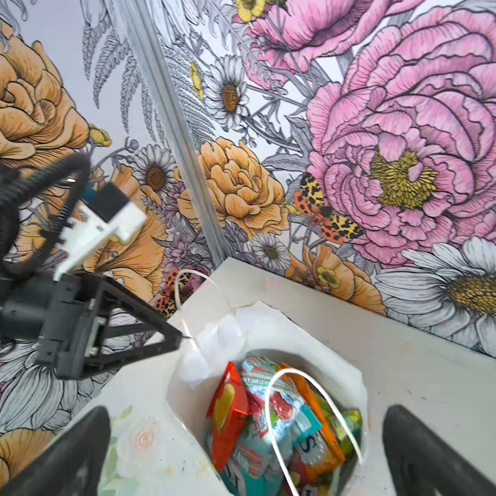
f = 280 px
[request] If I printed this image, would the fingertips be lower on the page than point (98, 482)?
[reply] no
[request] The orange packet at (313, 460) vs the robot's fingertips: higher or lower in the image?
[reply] lower
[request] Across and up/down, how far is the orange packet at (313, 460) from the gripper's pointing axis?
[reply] right 7.5 centimeters / down 25.0 centimeters
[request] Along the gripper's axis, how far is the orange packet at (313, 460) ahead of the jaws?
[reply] 12.9 centimeters
